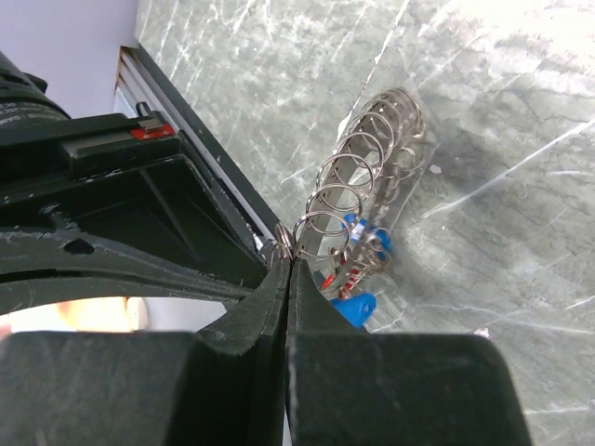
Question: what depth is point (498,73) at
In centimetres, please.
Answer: 20.3 centimetres

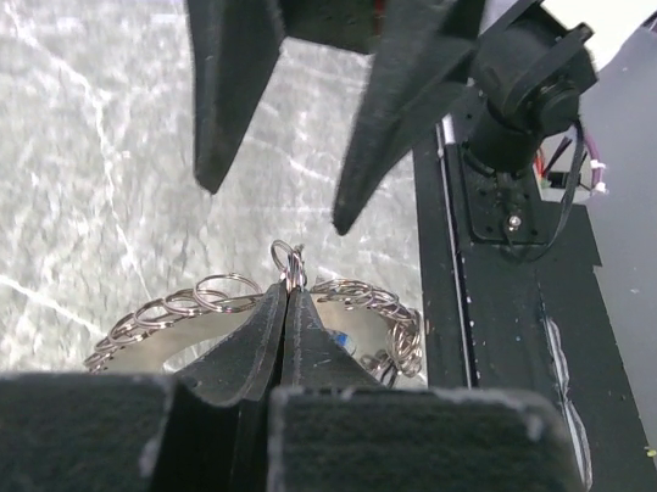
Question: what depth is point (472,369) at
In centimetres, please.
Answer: 36.9 centimetres

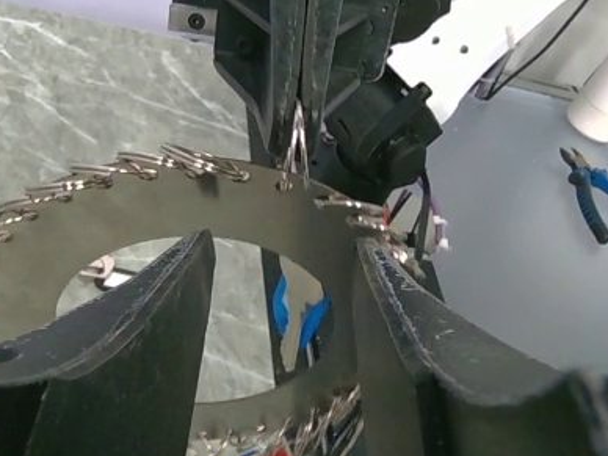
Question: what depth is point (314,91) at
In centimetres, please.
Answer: 14.8 centimetres

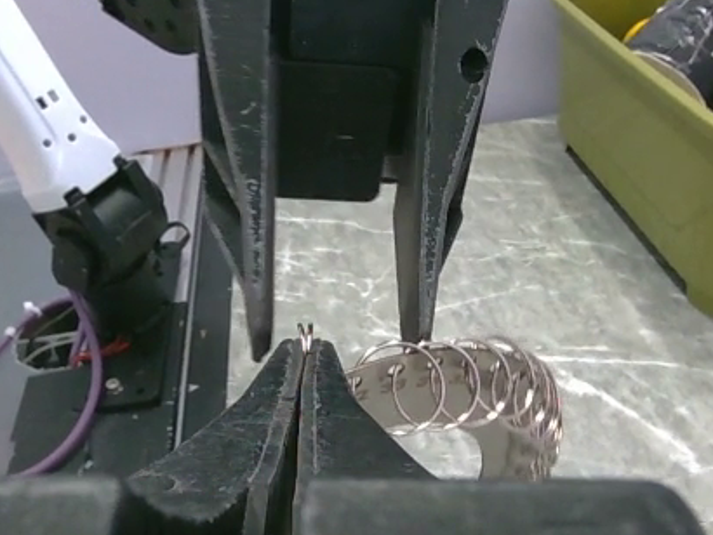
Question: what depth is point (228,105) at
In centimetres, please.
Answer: 17.9 centimetres

